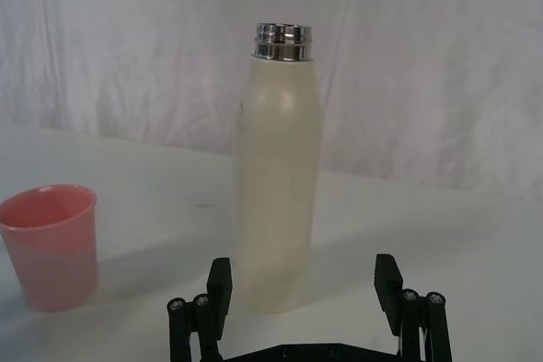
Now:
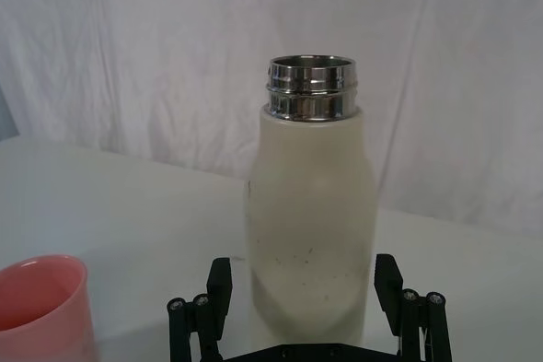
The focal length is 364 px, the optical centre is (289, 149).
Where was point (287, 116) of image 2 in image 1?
[268, 57]
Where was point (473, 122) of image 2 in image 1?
[385, 99]
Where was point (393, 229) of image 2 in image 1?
[325, 182]
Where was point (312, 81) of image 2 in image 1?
[285, 34]
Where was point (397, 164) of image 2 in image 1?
[327, 134]
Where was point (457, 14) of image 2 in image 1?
[373, 13]
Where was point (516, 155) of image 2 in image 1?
[416, 124]
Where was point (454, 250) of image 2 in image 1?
[371, 193]
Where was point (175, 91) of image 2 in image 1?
[126, 72]
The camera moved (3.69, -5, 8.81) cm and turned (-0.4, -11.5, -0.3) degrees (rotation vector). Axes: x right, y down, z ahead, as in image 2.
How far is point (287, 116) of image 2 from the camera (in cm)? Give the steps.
Match in image 1: (268, 57)
Lens distortion: small
With the camera's turn undone = (268, 57) rotated by (0.4, 11.5, 0.3) degrees = (342, 54)
Parallax in y = 54 - 116 = -62 px
Pixels from centre = 54 - 149 = -95 px
Depth = (focal length * move down - pixels from centre * move ahead) / parallax = (364 * (-5) - (-95) * 8.81) / (-62) = (-1820 - (-836.95)) / (-62) = -983.05 / (-62) = 15.9 cm
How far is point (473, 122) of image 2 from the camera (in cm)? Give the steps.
Match in image 1: (385, 99)
Lens distortion: small
With the camera's turn undone = (385, 99) rotated by (0.4, 11.5, 0.3) degrees = (469, 93)
Parallax in y = 93 - 122 = -29 px
Pixels from centre = 93 - 149 = -56 px
Depth = (focal length * move down - pixels from centre * move ahead) / parallax = (364 * (-5) - (-56) * 8.81) / (-29) = (-1820 - (-493.36)) / (-29) = -1326.64 / (-29) = 45.7 cm
